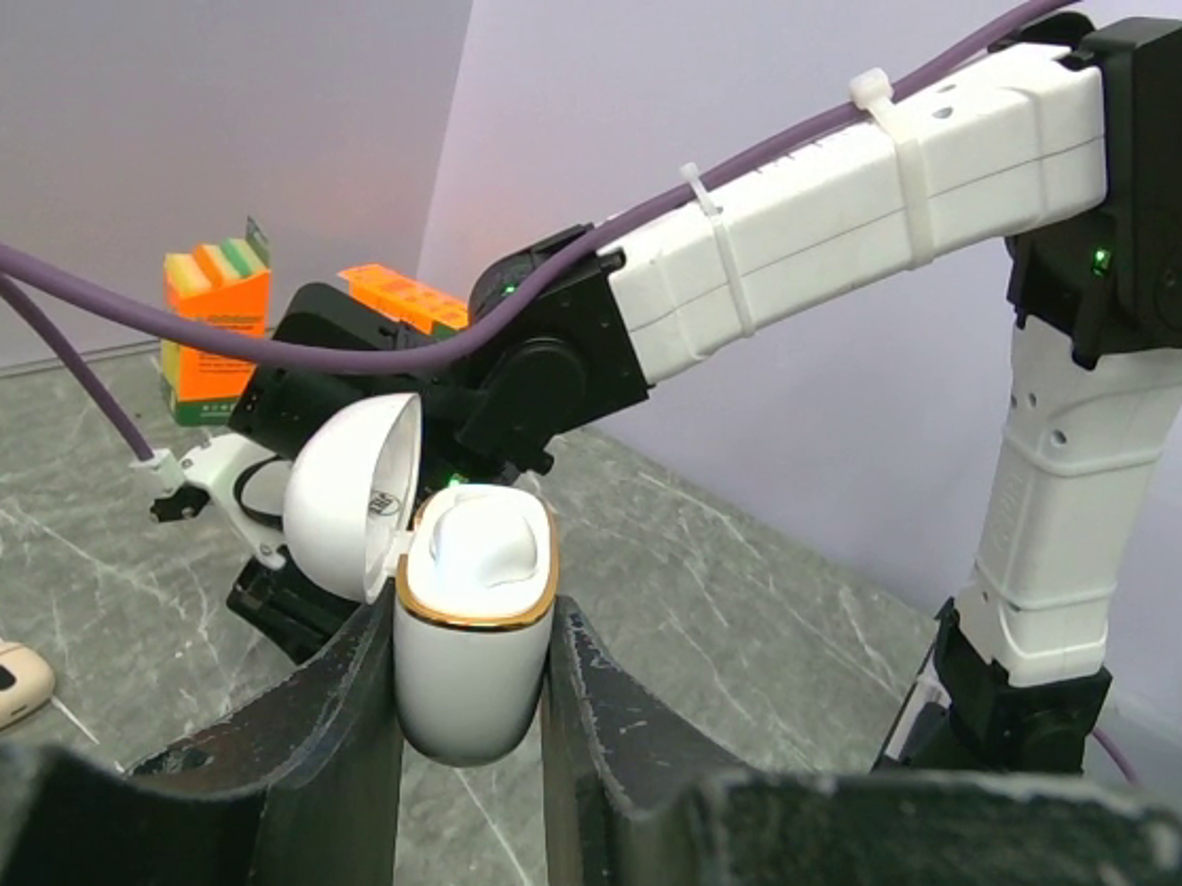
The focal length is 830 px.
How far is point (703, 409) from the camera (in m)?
0.870
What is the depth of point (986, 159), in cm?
29.1
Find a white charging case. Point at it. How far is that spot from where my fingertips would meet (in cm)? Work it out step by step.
Where the fingertips would meet: at (482, 611), depth ≈ 14.9 cm
White charging case: at (472, 569), depth ≈ 11.4 cm
Forward = object depth - fingertip depth = 11.4 - 14.9 = -3.5 cm
Right of the fingertips ≈ 0.0 cm
Down from the fingertips ≈ -1.0 cm
Total distance = sqrt(forward^2 + right^2 + down^2) = sqrt((-3.5)^2 + 0.0^2 + (-1.0)^2) = 3.6 cm
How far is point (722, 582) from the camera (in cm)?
71.1
